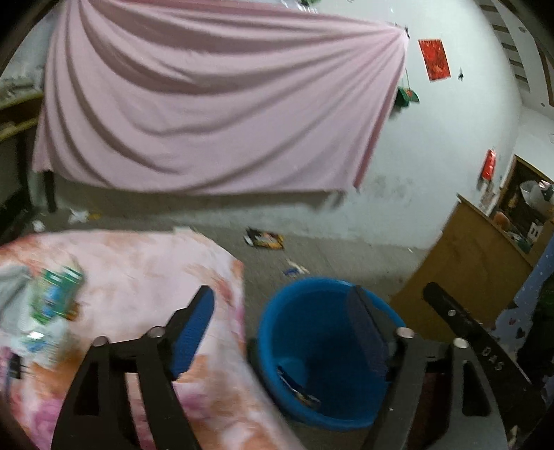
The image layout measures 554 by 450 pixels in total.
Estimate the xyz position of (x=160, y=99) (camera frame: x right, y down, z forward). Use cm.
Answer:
(-48.4, -53.0, 68.6)

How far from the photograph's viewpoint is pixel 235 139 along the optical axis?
0.88 metres

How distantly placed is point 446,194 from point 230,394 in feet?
7.28

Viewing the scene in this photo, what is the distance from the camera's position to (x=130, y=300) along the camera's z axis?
19.4 centimetres

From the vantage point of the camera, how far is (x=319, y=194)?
1.23 m

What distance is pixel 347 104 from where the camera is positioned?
890 millimetres

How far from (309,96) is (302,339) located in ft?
3.13

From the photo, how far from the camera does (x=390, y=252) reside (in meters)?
1.59

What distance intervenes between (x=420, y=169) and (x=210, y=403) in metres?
1.74

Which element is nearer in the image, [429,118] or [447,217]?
[429,118]

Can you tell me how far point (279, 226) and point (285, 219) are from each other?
6.1cm

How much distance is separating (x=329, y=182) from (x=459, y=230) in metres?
0.71

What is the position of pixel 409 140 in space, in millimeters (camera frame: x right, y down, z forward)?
(877, -568, 1153)

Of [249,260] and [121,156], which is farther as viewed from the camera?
[249,260]

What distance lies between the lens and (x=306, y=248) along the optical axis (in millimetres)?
1282

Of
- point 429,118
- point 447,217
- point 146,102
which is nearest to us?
point 146,102

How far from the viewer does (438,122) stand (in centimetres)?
111.2

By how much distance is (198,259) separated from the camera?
0.29m

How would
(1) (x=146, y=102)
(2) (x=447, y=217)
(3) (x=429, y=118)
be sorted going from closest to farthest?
(1) (x=146, y=102), (3) (x=429, y=118), (2) (x=447, y=217)

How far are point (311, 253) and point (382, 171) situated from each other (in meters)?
0.71

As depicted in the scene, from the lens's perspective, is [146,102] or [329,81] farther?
[329,81]

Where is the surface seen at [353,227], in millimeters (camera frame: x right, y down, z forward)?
(539, 16, 1457)

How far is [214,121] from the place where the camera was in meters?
0.81
